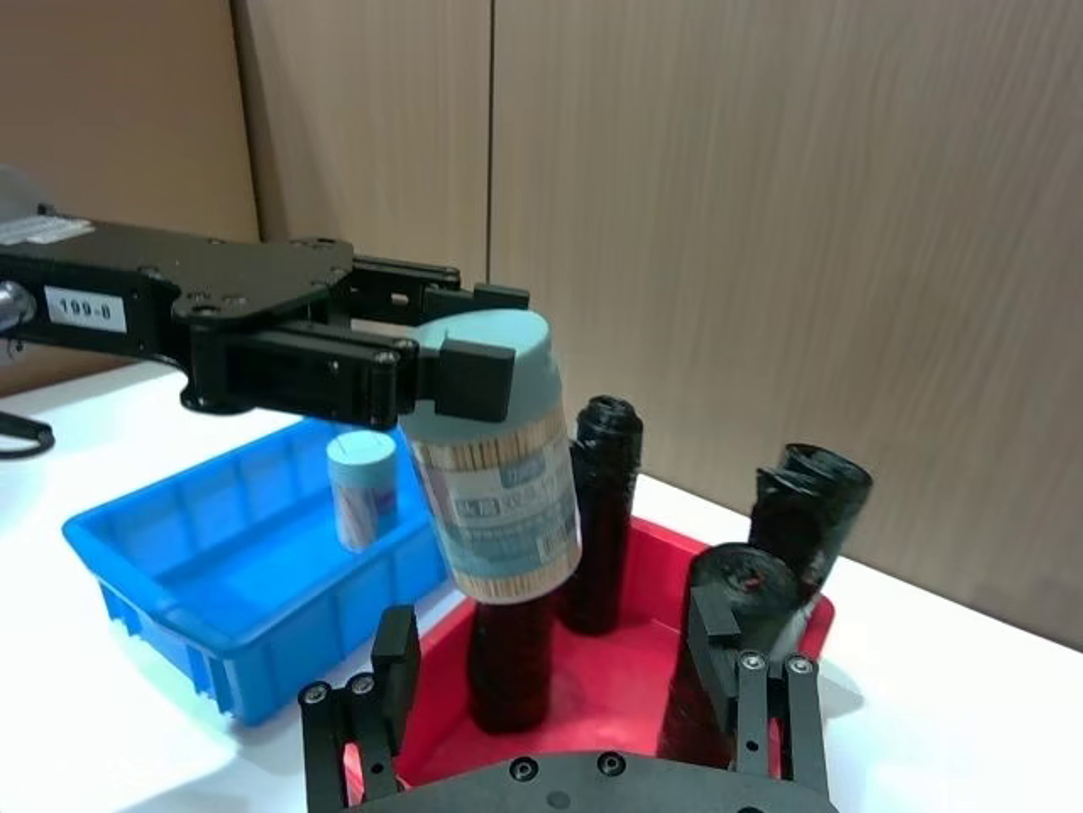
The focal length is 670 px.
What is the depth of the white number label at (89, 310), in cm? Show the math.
Actual span: about 2.0 cm
Edges: (47, 304), (124, 316)
Apparent span = sqrt((124 - 47)^2 + (316 - 304)^2) = 78 px
Distance from the camera = focal length * actual span / apparent span = 670 * 2.0 / 78 = 17.2 cm
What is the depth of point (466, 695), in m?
0.38
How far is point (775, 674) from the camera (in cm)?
13.4
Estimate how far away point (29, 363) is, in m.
0.73
